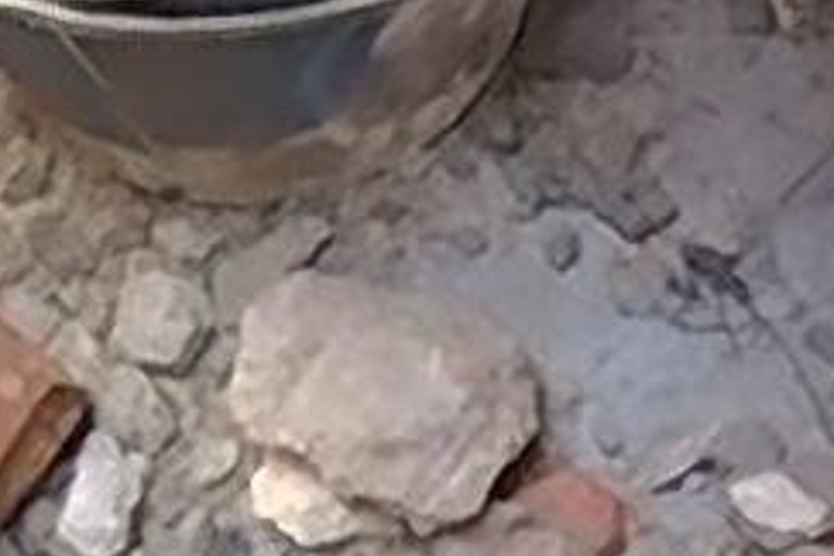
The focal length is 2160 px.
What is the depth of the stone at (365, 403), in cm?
62.5
